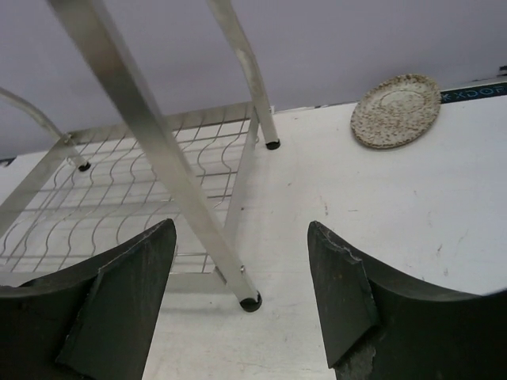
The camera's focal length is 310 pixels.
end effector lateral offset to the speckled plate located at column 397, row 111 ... right 22.3 centimeters
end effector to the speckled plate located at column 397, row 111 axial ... 31.6 centimeters
